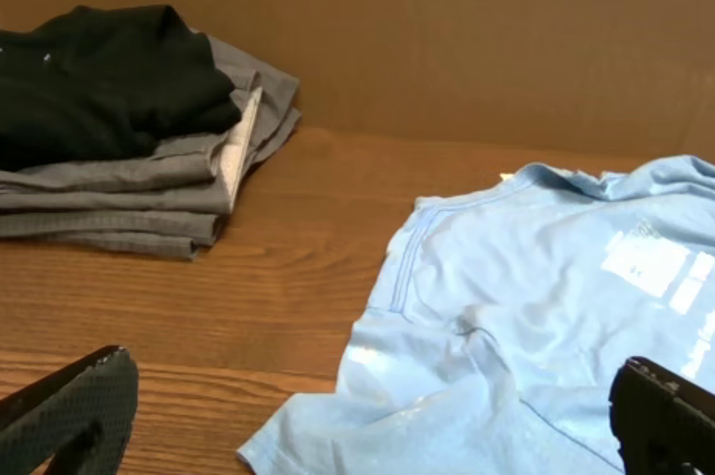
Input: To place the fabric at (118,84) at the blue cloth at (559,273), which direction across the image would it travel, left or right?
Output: right
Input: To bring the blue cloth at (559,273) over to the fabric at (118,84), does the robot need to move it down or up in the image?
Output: up
